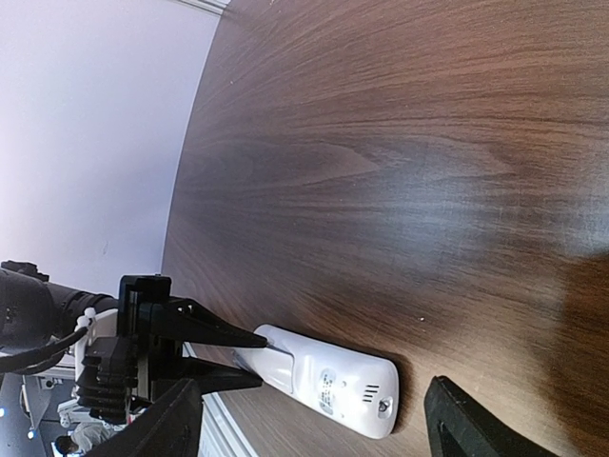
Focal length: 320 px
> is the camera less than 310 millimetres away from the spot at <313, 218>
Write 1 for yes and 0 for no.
1
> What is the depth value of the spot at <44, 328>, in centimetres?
16.4
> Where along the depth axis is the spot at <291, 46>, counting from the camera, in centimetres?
30.9
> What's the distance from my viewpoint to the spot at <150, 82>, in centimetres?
67.5
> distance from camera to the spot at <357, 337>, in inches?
7.1
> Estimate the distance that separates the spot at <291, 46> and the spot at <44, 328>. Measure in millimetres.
344
